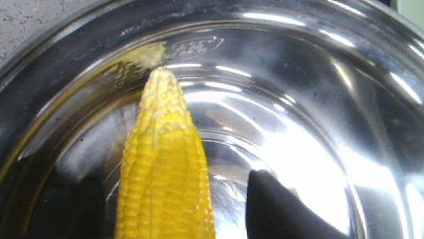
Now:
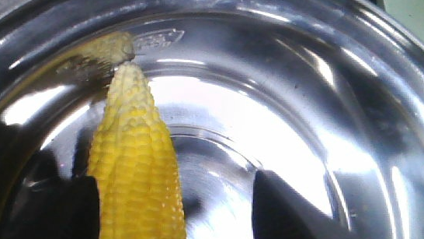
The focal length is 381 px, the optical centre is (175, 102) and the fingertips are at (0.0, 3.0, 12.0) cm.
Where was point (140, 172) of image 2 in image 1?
[176, 175]
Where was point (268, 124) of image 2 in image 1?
[291, 132]
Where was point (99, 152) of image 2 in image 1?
[136, 153]
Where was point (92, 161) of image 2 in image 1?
[127, 162]
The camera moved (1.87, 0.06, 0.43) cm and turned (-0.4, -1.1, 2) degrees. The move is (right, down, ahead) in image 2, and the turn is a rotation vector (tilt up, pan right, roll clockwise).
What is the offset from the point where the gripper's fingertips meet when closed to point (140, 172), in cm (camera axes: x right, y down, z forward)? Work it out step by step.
In image 1: (176, 175)
Lens distortion: small
With the camera's turn undone = (176, 175) rotated by (0.4, 1.1, -2) degrees = (186, 172)
Shift in x = 186 - 140 = 46 px
Pixels from centre = 186 - 175 = 11 px
Depth = (focal length × move right - pixels from centre × move ahead) / shift = (381 × 1.87 - 11 × 0.43) / 46 = (712.47 - 4.73) / 46 = 707.74 / 46 = 15.4 cm
Right of the camera = (x - centre x) × depth / focal length = (140 - 175) × 15.4 / 381 = -1.4 cm
Down from the camera = (y - centre y) × depth / focal length = (172 - 102) × 15.4 / 381 = 2.8 cm
Offset = (right, down, depth) - fingertips = (-1.4, 2.8, 15.4) - (0.0, 3.0, 12.0) = (-1.4, -0.2, 3.4) cm
Between the fingers? no
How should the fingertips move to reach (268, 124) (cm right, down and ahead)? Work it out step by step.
In image 1: (291, 132)
Lens distortion: small
With the camera's turn undone = (291, 132) rotated by (0.4, 1.1, -2) degrees = (300, 125)
Shift in x = 300 - 268 = 32 px
Pixels from centre = 300 - 175 = 125 px
Depth = (focal length × move right - pixels from centre × move ahead) / shift = (381 × 1.87 - 125 × 0.43) / 32 = (712.47 - 53.75) / 32 = 658.72 / 32 = 20.6 cm
Right of the camera = (x - centre x) × depth / focal length = (268 - 175) × 20.6 / 381 = 5.0 cm
Down from the camera = (y - centre y) × depth / focal length = (124 - 102) × 20.6 / 381 = 1.2 cm
Offset = (right, down, depth) - fingertips = (5.0, 1.2, 20.6) - (0.0, 3.0, 12.0) = (5.0, -1.8, 8.6) cm
Between the fingers? no
